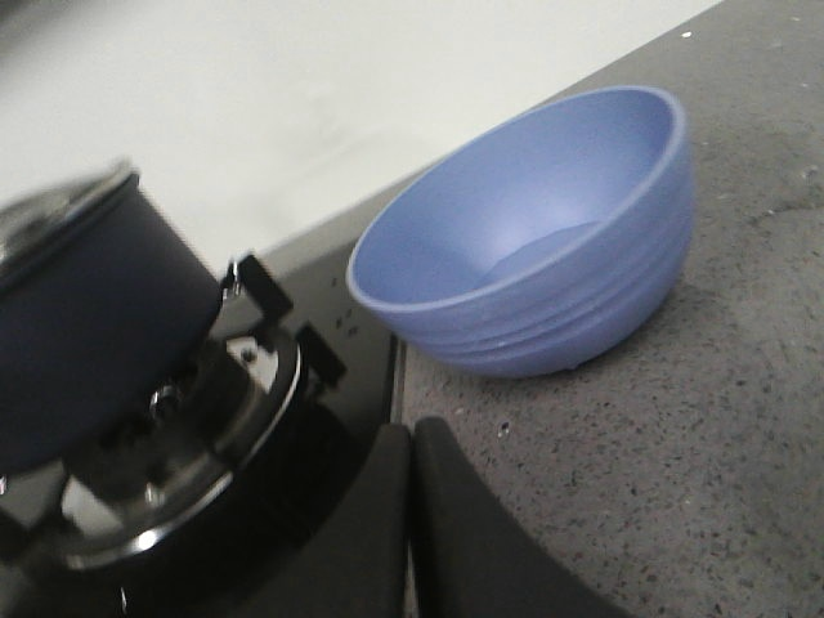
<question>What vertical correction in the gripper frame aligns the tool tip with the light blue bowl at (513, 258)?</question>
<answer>1.1 inches down</answer>
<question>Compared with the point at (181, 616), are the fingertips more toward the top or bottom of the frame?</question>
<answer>top</answer>
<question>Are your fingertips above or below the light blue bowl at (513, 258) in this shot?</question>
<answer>below</answer>
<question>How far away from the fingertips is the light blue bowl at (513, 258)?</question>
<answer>9.0 inches</answer>
